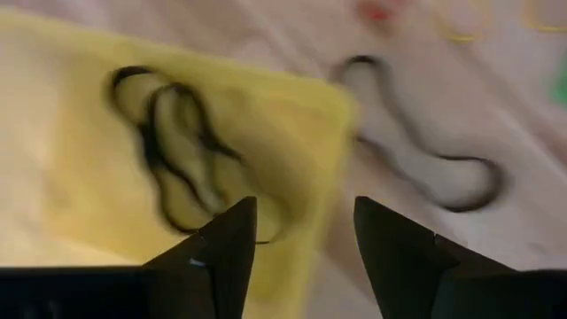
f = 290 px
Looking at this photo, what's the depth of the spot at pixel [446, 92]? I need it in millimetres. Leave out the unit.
214
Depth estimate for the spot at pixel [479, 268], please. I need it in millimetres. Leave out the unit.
57
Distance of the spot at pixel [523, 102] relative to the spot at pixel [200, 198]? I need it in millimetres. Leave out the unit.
258
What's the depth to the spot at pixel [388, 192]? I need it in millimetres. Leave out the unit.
224
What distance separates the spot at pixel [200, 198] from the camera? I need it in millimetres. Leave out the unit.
238
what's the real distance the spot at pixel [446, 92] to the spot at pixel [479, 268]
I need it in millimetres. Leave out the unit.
191
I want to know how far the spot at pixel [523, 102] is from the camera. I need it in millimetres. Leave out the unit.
209
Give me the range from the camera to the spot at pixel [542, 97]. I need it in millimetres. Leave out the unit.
208
